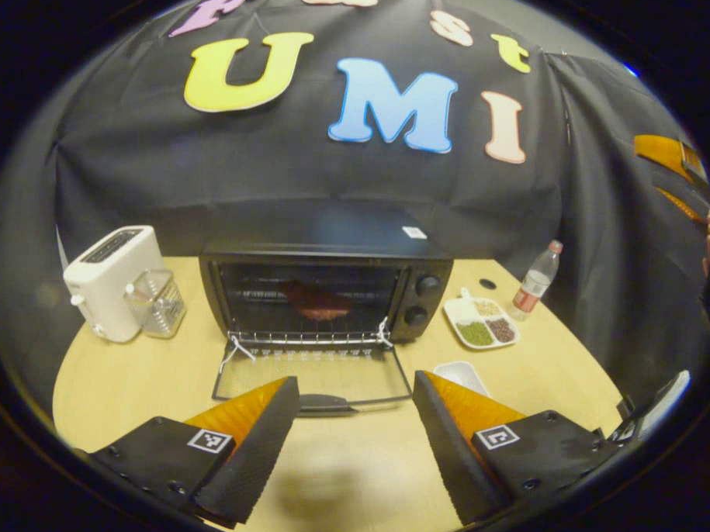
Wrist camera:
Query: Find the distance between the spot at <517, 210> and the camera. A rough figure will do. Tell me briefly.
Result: Depth: 727 mm.
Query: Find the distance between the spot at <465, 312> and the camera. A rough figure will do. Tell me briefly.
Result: Depth: 491 mm.
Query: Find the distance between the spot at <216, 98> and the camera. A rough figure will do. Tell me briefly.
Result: Depth: 403 mm.
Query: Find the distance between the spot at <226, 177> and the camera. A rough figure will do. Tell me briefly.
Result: Depth: 522 mm.
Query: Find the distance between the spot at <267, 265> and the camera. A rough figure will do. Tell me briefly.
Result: Depth: 290 mm.
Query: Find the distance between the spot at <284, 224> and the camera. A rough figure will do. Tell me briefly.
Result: Depth: 385 mm.
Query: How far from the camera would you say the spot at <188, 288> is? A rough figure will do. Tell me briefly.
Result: Depth: 482 mm.
